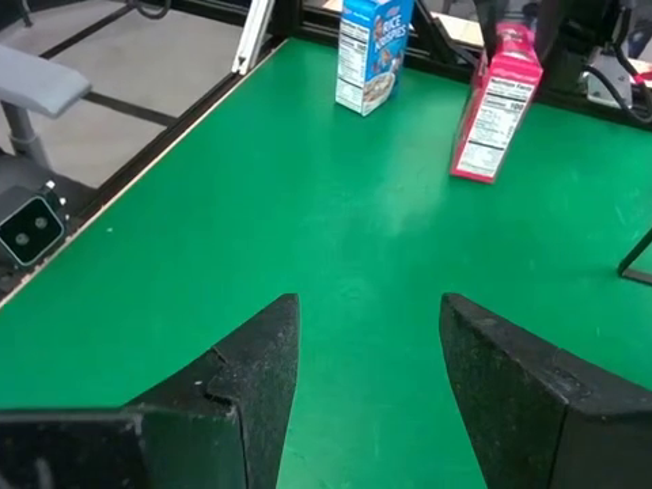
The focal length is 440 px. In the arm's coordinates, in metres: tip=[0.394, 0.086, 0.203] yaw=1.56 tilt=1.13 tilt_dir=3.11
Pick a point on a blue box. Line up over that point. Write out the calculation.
Blue box: pixel (372, 50)
Going straight down, the gripper lands: below the picture
Gap right in the picture ≈ 0.028 m
Gap up in the picture ≈ 0.382 m
Picture right, in the arm's axes = (cos(yaw), sin(yaw)) = (cos(1.56), sin(1.56)) = (0.011, 1.000)
Picture up, in the arm's axes = (-sin(yaw), cos(yaw)) = (-1.000, 0.011)
Move = gap right × picture right + gap up × picture up = 0.028 × (0.011, 1.000) + 0.382 × (-1.000, 0.011) = (-0.382, 0.032) m
Target = tip + move = (0.394, 0.086) + (-0.382, 0.032) = (0.012, 0.118) m
Distance to move = √((-0.382)² + 0.032²) = 0.383 m
Lined up before the move (within 0.02 m)? 0.383 ≥ 0.02, so no
